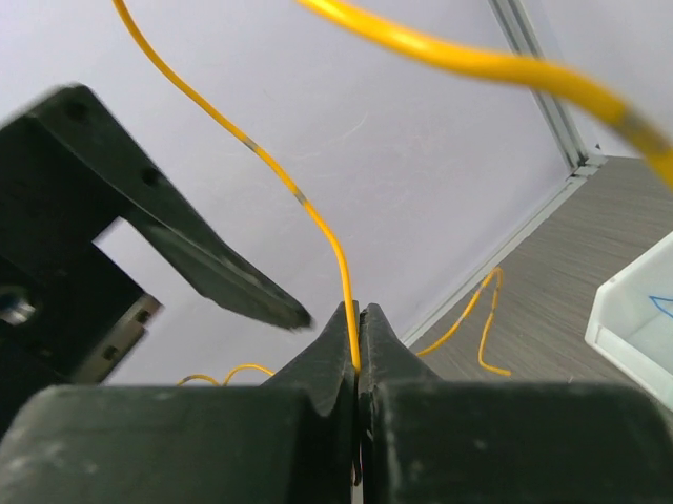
Along the camera's viewing axis, the spot at (514,33) is 71.0 centimeters out.
Depth-wise, of the spot at (257,185) and the spot at (40,138), the nearer is the spot at (40,138).
From where the picture was taken, the spot at (169,166) is about 62.5 centimeters away.
The real-world distance between the spot at (169,166) and the spot at (40,138) is approximately 47.3 centimeters.
Given the spot at (524,202) and the spot at (335,130), the farther one from the lens is the spot at (524,202).
The spot at (424,236) is at a depth of 77.8 centimeters.
